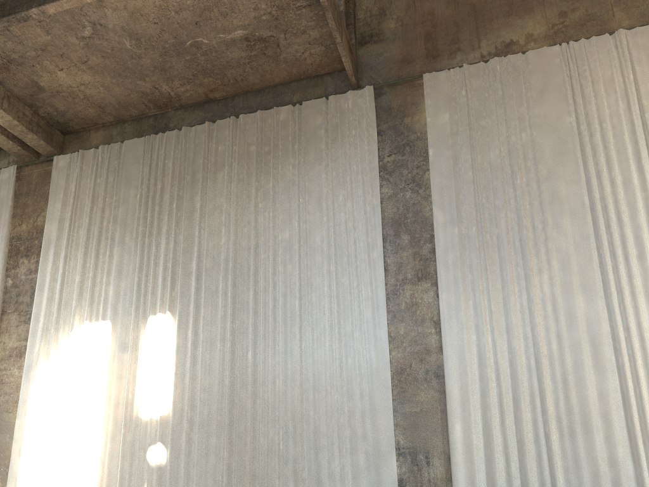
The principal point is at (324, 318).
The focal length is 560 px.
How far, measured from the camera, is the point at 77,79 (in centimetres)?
1166

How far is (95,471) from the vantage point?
10.5 metres

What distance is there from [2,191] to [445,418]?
11537mm

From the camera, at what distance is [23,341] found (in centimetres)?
1208

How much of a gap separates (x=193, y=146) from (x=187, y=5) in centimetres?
279

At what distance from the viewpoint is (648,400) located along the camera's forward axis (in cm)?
815

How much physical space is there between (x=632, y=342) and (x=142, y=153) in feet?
33.9

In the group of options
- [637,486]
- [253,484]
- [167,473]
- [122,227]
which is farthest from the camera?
[122,227]

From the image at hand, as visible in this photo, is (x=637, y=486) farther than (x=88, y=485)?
No

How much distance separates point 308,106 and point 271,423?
641 centimetres

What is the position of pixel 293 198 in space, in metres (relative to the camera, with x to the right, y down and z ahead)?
(-0.60, -2.35, 10.87)

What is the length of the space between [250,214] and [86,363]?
176 inches

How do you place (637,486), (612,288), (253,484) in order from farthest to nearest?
(253,484) → (612,288) → (637,486)

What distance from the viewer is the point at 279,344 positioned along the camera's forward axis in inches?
398

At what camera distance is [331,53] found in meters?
11.1

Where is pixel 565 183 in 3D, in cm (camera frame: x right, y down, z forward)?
(405, -228, 937)

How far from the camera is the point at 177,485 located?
993 cm

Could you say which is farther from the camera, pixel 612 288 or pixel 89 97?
pixel 89 97

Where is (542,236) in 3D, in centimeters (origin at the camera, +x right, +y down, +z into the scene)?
(363, -136, 925)

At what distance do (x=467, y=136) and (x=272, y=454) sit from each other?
665 centimetres

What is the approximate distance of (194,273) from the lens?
36.2ft

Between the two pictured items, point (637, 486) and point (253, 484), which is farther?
point (253, 484)

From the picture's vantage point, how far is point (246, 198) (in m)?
11.2
